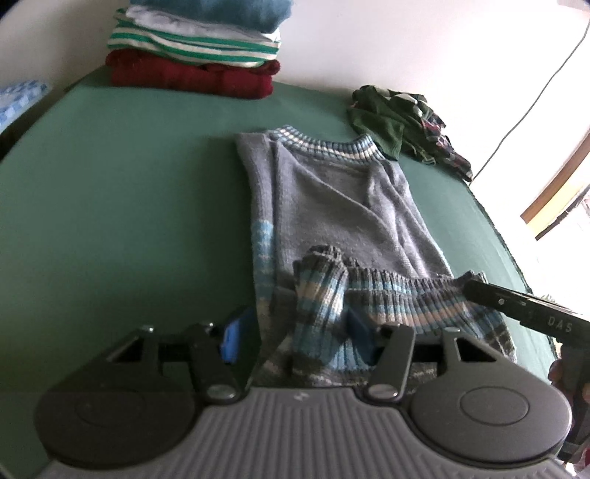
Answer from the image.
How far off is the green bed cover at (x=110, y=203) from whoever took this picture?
19 cm.
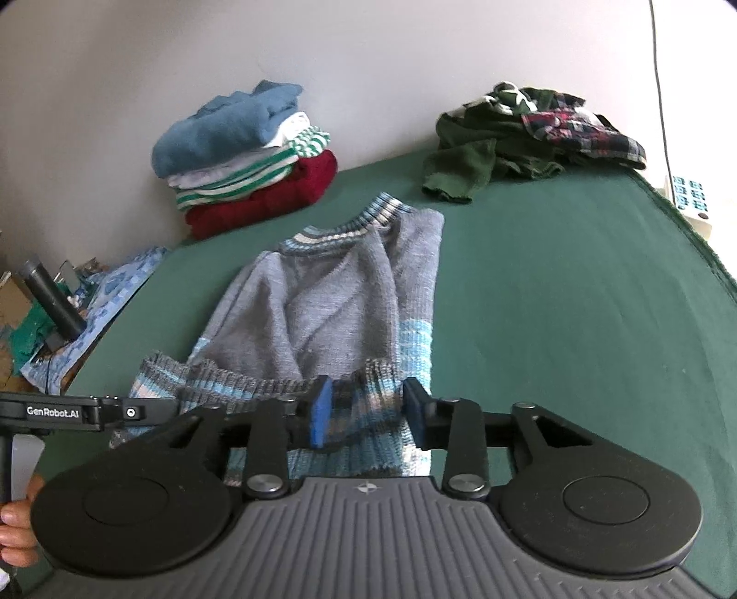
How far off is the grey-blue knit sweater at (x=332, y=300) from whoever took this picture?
26 cm.
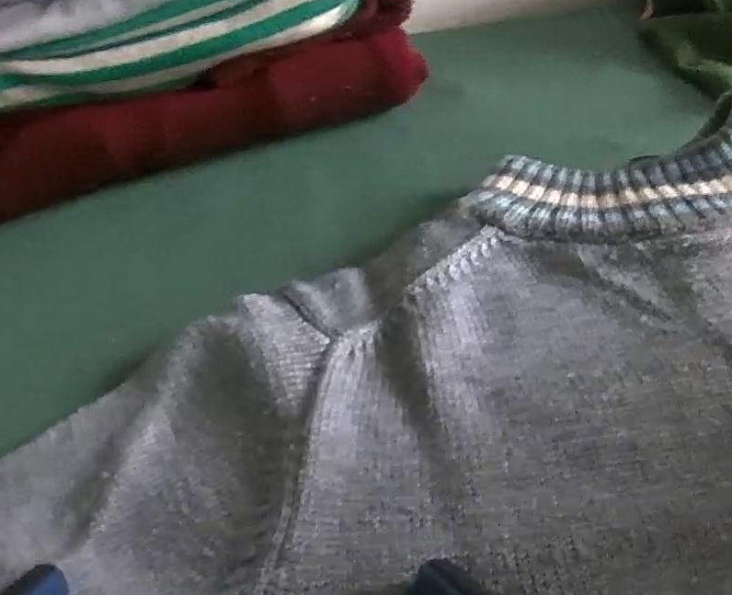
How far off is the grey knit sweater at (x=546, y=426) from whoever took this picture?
19 cm.
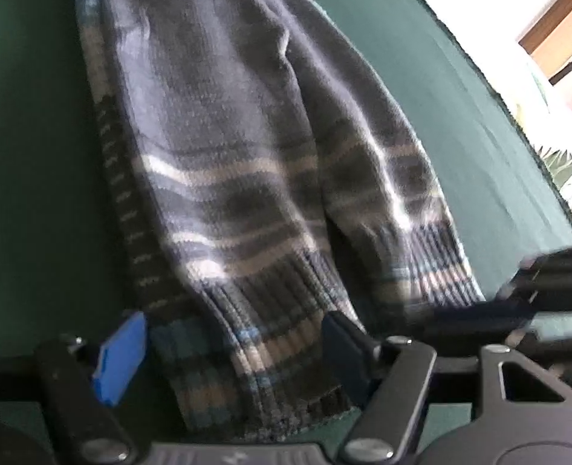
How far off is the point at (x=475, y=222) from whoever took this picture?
33 cm.
